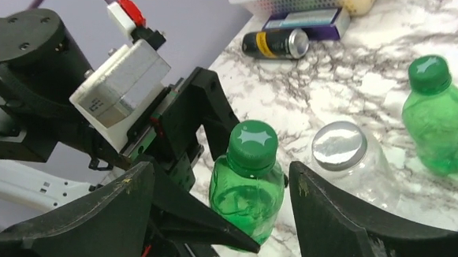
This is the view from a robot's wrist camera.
between the small cap at [340, 143] and the green cap at [430, 76], the smaller one irl is the green cap.
the depth move for the green cap at [430, 76] to reach the yellow label at [263, 47], relative to the camera, is farther
The direction the green cap at [430, 76] must move sideways to be horizontally centred in the image is left.
To be in the horizontal centre of the wrist-camera image, the green bottle at [440, 119] would need to be nudged to the left.
To place the yellow label at [263, 47] at the small cap at [340, 143], the robot would have to move it horizontally to the right in the image.
The vertical direction in the picture that takes the green bottle at [440, 119] to the green cap at [430, 76] is up.
